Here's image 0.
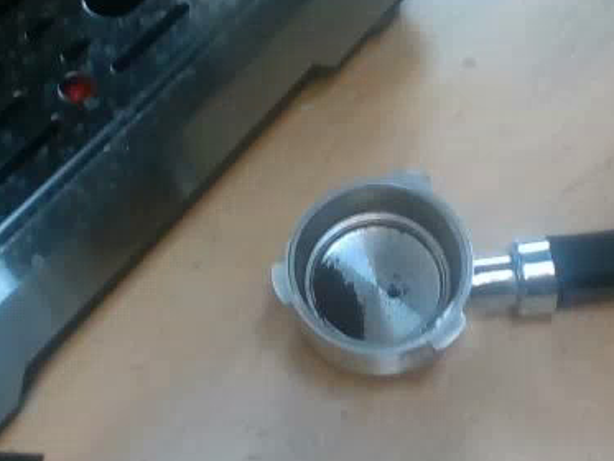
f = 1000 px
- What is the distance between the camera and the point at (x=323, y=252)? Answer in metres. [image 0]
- 0.335 metres.
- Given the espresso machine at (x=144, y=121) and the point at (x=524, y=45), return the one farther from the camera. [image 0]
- The point at (x=524, y=45).
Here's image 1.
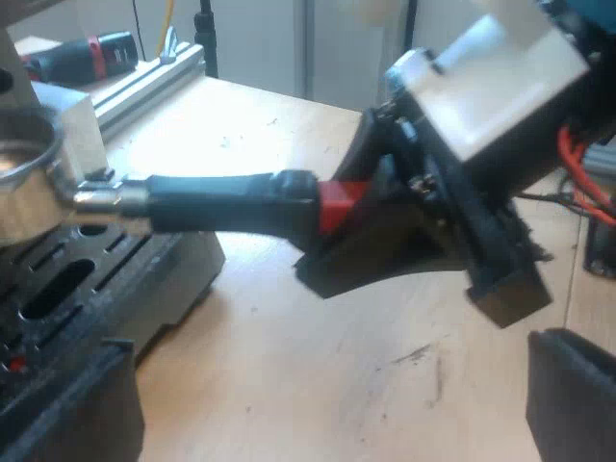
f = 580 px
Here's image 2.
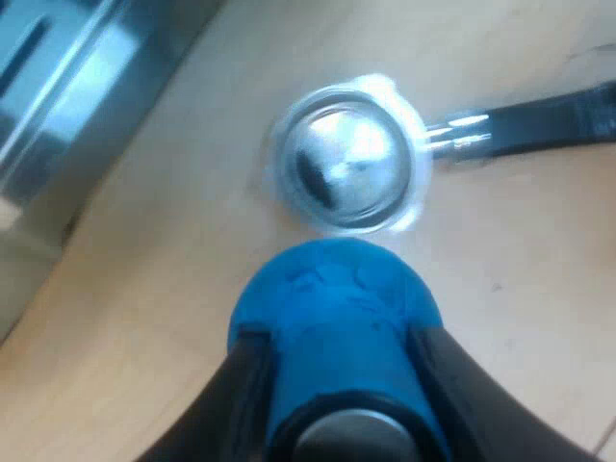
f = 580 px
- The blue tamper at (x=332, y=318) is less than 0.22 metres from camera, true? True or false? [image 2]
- True.
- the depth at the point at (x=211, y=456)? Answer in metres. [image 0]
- 0.321 metres.
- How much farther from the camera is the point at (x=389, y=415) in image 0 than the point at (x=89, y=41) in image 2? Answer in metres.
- 0.126 metres.
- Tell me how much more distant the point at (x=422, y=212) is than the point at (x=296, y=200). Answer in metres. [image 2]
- 0.038 metres.
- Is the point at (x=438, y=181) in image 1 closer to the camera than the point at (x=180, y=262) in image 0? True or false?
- True.
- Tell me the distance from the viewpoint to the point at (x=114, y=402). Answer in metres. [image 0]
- 0.331 metres.
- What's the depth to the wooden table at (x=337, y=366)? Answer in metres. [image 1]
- 0.394 metres.
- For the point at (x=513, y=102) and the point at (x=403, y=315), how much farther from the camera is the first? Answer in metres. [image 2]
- 0.147 metres.
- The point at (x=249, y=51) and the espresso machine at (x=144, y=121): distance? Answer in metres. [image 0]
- 0.046 metres.
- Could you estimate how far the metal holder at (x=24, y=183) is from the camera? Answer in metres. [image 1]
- 0.237 metres.
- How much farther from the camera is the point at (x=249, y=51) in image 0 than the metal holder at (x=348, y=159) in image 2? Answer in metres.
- 0.102 metres.
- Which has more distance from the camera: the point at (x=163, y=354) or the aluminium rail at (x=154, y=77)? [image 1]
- The aluminium rail at (x=154, y=77).
